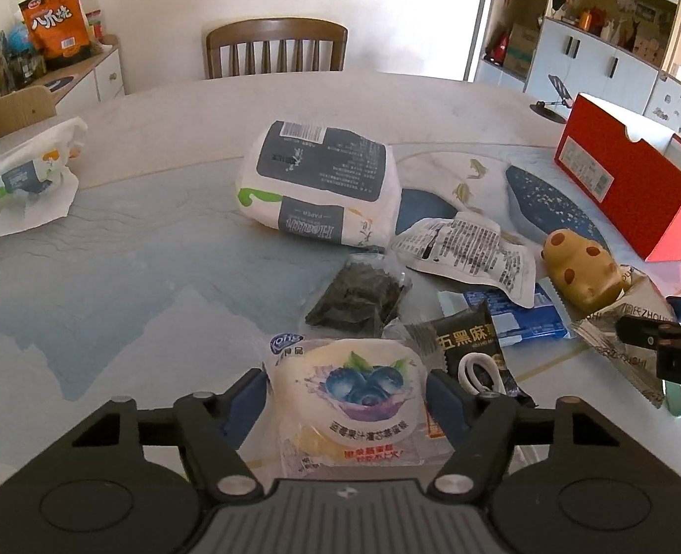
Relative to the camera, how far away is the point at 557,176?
0.402 meters

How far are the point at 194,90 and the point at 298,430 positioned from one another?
55.0cm

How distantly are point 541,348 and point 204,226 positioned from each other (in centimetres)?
26.0

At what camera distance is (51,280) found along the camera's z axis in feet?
0.726

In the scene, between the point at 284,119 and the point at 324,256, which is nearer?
the point at 324,256

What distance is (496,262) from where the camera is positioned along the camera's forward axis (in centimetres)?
23.7

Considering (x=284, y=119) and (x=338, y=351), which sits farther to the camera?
(x=284, y=119)

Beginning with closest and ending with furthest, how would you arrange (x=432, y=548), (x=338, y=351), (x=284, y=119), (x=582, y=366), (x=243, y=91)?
(x=432, y=548) < (x=338, y=351) < (x=582, y=366) < (x=284, y=119) < (x=243, y=91)

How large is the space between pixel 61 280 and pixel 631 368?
41.0cm

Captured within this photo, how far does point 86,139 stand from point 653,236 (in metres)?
0.686

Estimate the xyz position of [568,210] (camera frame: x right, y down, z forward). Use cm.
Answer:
(25.0, -7.4, 34.6)

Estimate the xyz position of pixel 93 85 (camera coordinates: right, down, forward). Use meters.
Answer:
(-0.595, -0.465, 0.655)

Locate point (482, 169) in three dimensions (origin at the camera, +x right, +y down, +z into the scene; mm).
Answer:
(158, -121, 381)

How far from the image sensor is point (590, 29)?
1.680m

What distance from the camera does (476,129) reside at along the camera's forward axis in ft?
1.522

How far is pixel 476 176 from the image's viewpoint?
1.199 ft

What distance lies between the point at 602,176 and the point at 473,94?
333 mm

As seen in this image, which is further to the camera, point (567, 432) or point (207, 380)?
point (207, 380)

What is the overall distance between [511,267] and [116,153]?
0.417 meters

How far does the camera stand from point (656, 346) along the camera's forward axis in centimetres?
16.2

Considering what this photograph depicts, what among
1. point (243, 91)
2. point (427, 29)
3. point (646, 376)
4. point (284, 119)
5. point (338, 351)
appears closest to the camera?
point (338, 351)

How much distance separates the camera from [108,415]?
0.252 ft

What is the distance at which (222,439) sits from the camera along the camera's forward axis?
74 millimetres
